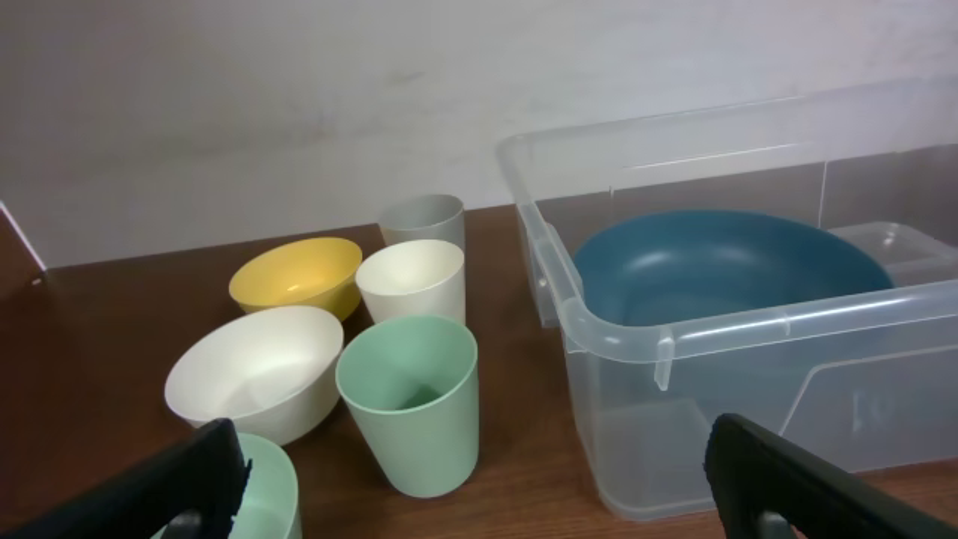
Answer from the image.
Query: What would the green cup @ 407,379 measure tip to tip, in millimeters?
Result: Around 97 millimeters
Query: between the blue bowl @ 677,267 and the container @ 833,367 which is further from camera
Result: The blue bowl
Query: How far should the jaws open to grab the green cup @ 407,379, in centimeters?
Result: Around 6.3 centimeters
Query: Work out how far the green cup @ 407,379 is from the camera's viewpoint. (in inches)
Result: Around 11.7 inches
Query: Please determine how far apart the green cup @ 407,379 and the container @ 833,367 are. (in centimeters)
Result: Around 21.5 centimeters
